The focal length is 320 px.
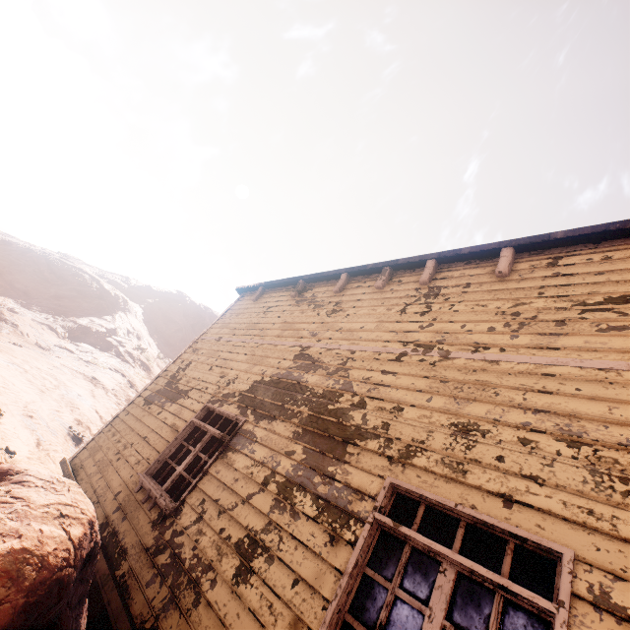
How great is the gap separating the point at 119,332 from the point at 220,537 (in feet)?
97.6

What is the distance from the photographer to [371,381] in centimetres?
421

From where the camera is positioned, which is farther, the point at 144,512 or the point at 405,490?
the point at 144,512

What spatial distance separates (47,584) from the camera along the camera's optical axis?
6.52 feet

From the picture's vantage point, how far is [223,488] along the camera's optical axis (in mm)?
4074

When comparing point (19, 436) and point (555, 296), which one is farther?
point (19, 436)

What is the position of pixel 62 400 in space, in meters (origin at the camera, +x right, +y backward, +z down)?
(-10.56, -13.17, 3.56)

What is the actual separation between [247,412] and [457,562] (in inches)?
138

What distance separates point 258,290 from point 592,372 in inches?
307

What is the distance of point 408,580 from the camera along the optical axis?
415 inches

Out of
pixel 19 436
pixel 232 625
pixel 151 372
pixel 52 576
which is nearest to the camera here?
pixel 52 576

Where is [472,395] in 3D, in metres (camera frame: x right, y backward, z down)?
(1.65, -3.31, 0.84)

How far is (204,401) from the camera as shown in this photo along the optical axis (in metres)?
6.09

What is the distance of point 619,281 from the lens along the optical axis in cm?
348

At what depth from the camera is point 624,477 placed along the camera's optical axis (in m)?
2.21

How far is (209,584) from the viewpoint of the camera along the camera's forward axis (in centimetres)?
316

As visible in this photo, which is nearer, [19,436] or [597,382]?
[597,382]

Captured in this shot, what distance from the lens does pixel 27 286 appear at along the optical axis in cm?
2723

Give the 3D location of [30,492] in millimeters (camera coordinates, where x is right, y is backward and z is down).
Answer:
(-2163, -2391, 1348)

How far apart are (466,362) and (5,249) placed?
39084 millimetres

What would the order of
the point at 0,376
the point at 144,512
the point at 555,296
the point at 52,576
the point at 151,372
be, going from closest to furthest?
the point at 52,576, the point at 555,296, the point at 144,512, the point at 0,376, the point at 151,372

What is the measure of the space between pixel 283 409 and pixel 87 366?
19.7 meters

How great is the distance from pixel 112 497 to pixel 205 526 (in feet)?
8.22
